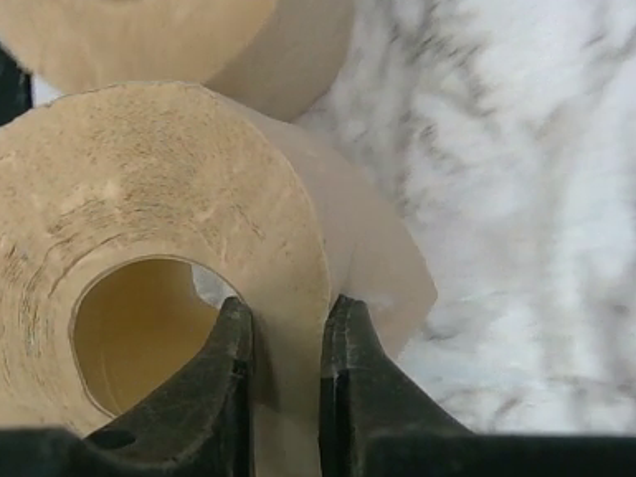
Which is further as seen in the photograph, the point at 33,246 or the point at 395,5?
the point at 395,5

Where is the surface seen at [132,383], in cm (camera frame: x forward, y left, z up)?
(15.7, 4.4, -3.5)

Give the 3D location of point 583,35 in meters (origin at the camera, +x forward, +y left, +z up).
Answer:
(0.268, -0.112, 0.085)

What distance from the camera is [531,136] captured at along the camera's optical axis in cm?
27.8

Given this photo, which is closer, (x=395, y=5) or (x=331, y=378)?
(x=331, y=378)

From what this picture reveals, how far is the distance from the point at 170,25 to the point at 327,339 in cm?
12.8

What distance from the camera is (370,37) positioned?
29.0 cm

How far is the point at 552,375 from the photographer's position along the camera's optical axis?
0.945 ft

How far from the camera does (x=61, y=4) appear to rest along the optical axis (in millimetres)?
207

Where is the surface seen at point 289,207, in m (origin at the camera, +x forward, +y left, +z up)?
(0.131, 0.006, 0.006)

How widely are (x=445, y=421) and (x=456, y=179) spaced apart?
0.218 metres

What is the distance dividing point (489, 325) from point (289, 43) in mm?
154

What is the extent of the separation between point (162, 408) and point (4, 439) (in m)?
0.052

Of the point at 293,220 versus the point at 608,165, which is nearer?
the point at 293,220

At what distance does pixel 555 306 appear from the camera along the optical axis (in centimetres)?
28.4

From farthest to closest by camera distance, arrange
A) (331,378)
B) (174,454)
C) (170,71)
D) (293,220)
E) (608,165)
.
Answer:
(608,165) > (170,71) > (293,220) > (331,378) > (174,454)

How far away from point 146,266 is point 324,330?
0.055 m

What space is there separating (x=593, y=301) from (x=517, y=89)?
0.097 metres

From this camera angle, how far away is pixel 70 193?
137mm

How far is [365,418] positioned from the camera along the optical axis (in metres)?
0.080

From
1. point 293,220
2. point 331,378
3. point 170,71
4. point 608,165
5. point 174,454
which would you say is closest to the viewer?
point 174,454

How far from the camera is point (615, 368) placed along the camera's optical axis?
0.923ft

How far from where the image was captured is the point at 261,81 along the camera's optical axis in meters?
0.227
